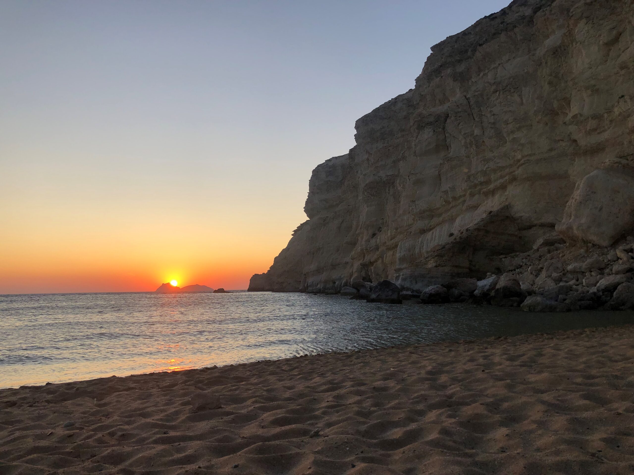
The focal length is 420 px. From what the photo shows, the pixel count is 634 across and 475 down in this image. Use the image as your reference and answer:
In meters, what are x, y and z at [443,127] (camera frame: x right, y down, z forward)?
(10.35, -8.99, 34.12)

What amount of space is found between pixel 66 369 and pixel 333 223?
2063 inches

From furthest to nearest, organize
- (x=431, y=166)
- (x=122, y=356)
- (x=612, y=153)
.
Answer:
(x=431, y=166)
(x=612, y=153)
(x=122, y=356)

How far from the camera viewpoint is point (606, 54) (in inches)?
810

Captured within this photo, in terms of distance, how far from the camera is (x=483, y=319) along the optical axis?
1433cm

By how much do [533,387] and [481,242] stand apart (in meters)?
24.6

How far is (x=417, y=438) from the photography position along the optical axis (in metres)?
3.15

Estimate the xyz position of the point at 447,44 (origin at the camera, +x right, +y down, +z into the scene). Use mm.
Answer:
(11091, -16463, 35531)

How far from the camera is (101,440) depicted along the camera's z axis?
3477 millimetres

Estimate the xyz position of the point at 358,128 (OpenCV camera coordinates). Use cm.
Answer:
(506, -1325, 5062)

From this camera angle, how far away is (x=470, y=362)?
20.2 feet

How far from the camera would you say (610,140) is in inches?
802

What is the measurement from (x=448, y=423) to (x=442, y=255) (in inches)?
1044

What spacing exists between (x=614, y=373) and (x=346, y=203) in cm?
5544

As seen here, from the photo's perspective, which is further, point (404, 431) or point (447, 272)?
point (447, 272)

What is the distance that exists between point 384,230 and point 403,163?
722cm

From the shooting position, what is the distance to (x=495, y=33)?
29672mm

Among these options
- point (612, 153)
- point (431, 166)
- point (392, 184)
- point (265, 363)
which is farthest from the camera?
point (392, 184)

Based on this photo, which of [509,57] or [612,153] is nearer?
[612,153]

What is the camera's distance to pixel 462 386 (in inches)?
181

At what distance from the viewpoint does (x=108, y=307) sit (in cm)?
3959

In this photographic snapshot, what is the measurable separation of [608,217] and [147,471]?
21.0m

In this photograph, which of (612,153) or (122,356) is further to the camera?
(612,153)
